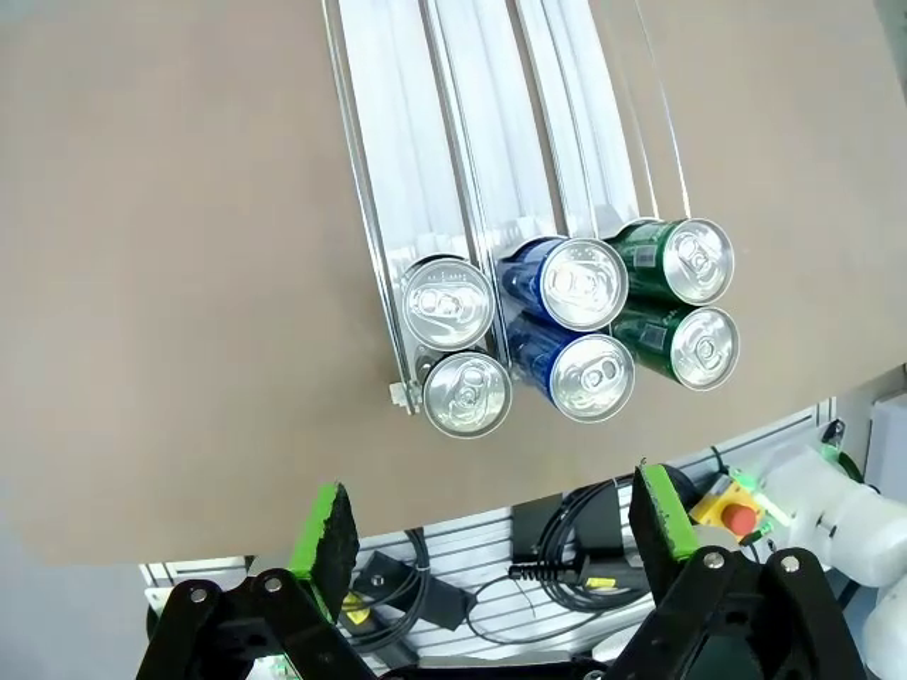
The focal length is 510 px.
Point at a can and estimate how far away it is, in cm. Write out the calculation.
Position in the image: (584, 374)
Edges: (557, 407), (576, 333)
Size in the image = √((576 - 557)² + (407 - 333)²) = 76 px
Actual size ≈ 4.3 cm
Distance from the camera = focal length × actual size / size in the image = 510 × 4.3 / 76 = 28.9 cm
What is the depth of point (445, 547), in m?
0.606
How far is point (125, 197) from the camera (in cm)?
36.5
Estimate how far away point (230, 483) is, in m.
0.416
